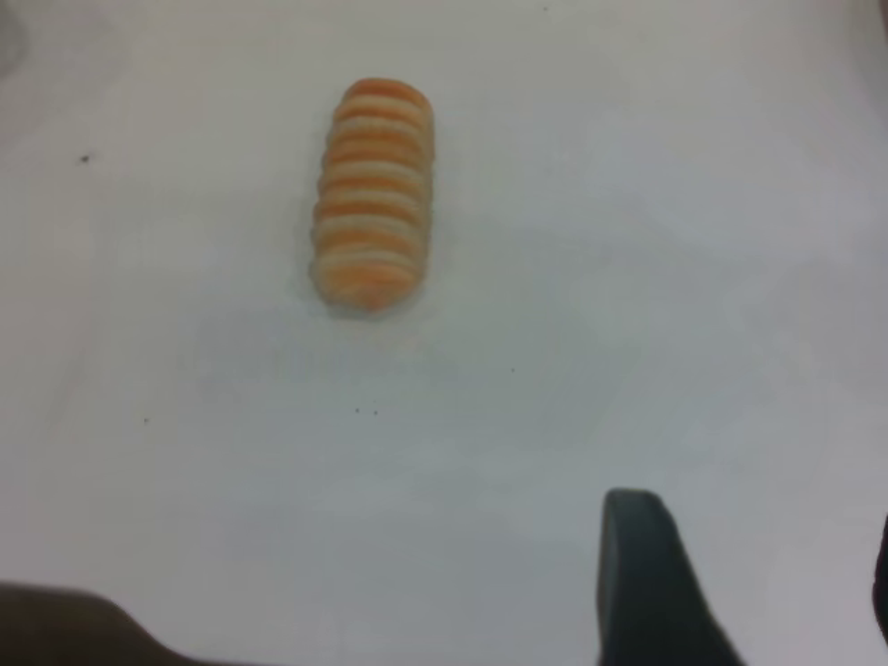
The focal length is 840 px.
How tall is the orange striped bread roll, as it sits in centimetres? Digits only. 4.2
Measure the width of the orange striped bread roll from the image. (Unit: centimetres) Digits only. 6.3
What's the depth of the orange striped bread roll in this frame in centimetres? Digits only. 45.8
